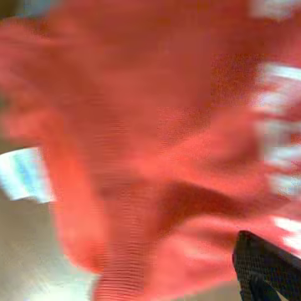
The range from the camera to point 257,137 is 17 cm.
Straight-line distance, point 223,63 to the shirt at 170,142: 5 cm.
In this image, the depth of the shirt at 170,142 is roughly 16 cm.
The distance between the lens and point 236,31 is 15 cm.
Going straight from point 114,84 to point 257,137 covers 9 cm.
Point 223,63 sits 15 cm from the camera.
